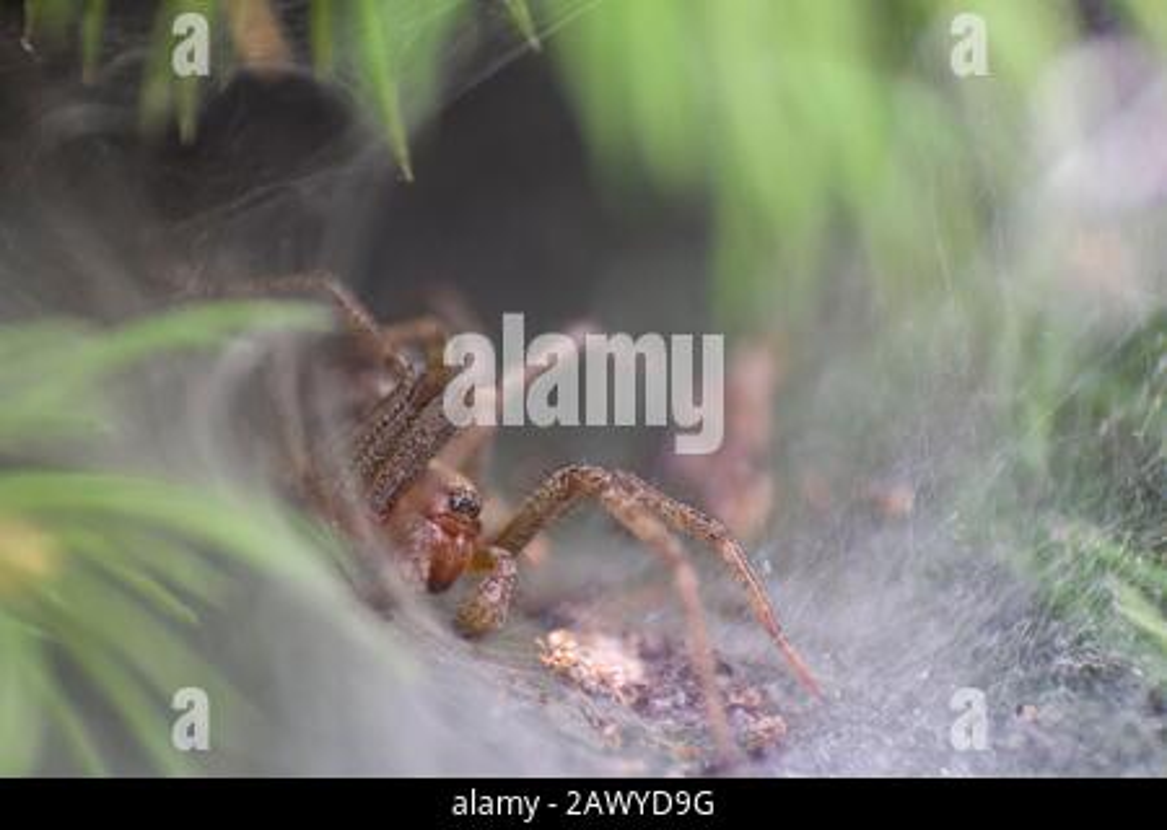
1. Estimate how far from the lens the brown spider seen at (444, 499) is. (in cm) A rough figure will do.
About 10 centimeters
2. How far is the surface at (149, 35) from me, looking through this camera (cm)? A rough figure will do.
About 9 centimeters
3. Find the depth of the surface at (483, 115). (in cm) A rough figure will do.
About 10 centimeters
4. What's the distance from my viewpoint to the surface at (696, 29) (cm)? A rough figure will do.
About 9 centimeters
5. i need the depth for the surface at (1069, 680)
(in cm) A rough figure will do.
About 9 centimeters
